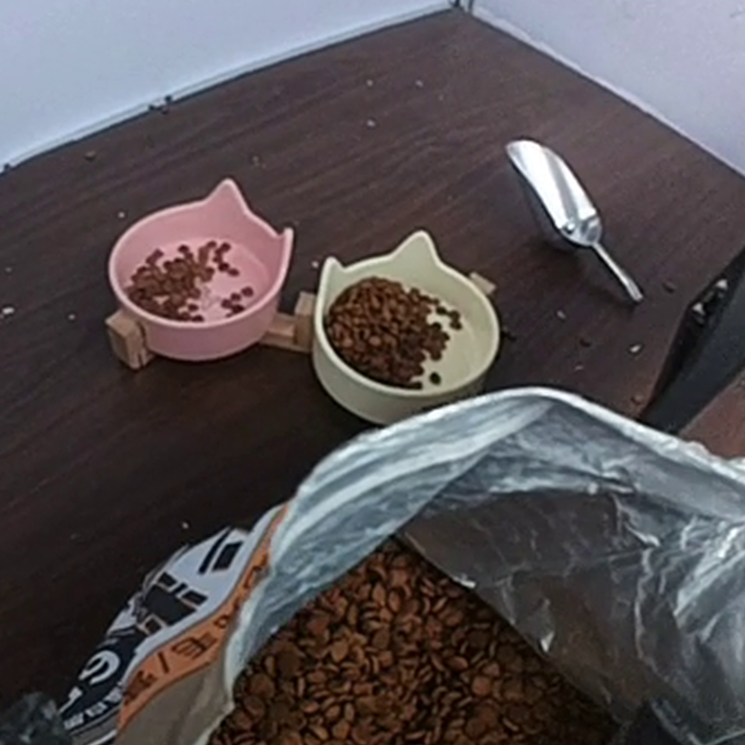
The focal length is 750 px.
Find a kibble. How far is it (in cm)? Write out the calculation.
Pixel: (381, 327)
Endpoints: (329, 307), (441, 354)
Apparent size = √((441 - 329)² + (354 - 307)²) = 121 px
True size ≈ 8.5 cm
Distance = focal length · true size / apparent size = 750 · 8.5 / 121 = 52.7 cm
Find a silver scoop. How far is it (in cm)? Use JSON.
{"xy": [564, 211], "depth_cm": 62.9}
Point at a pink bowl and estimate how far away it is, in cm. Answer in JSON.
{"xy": [222, 215], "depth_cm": 57.1}
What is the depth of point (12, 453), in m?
0.475
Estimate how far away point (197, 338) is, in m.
0.503
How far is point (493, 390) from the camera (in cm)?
54.7
